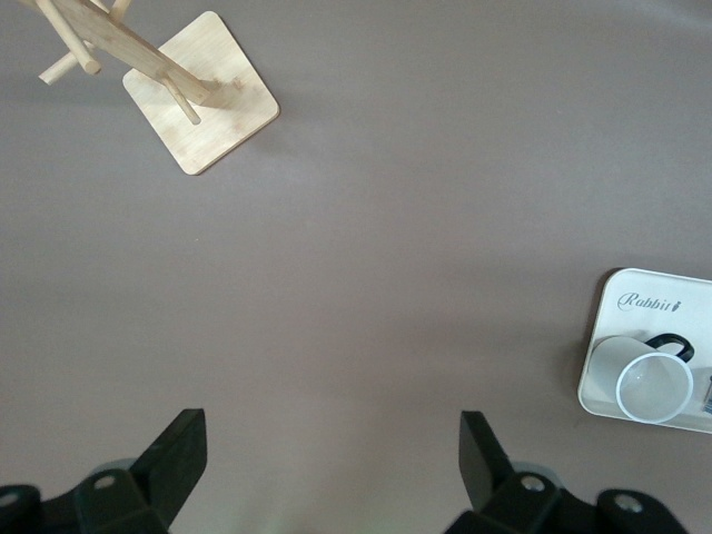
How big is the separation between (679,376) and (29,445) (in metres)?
0.950

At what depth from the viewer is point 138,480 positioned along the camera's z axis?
0.112 metres

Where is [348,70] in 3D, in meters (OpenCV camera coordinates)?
(-0.015, -0.272, 0.579)

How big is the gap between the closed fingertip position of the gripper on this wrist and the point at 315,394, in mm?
502

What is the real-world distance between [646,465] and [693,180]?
423mm

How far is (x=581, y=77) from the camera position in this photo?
0.569 meters

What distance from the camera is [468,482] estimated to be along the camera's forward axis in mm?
137

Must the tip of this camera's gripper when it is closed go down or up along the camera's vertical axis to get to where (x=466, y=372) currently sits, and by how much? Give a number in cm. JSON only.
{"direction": "down", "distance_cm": 8.6}

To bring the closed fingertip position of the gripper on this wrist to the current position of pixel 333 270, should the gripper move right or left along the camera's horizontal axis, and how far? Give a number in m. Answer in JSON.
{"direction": "left", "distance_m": 0.027}

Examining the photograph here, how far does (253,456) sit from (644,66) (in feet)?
2.576

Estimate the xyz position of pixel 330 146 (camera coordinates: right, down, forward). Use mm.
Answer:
(-39, -173, 595)

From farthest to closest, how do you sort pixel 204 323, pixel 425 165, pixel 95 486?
pixel 204 323, pixel 425 165, pixel 95 486

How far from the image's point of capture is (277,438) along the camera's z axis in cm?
66.1

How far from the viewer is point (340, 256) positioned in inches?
24.28

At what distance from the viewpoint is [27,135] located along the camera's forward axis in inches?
23.91

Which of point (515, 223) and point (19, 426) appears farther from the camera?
point (19, 426)

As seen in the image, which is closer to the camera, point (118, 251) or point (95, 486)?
point (95, 486)

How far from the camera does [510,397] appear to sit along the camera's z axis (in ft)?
2.095

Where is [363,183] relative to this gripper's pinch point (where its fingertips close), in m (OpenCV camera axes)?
(0.015, -0.186, 0.437)

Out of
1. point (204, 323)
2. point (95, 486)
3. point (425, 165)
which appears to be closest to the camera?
point (95, 486)

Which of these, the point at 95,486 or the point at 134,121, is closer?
the point at 95,486

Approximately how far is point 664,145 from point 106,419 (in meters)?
0.907

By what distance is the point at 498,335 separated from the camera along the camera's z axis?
62.6 centimetres

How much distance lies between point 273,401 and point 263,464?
0.107 metres

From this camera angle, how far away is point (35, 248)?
24.82 inches

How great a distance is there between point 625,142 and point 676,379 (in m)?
0.319

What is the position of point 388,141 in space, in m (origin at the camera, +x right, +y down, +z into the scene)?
(0.040, -0.179, 0.591)
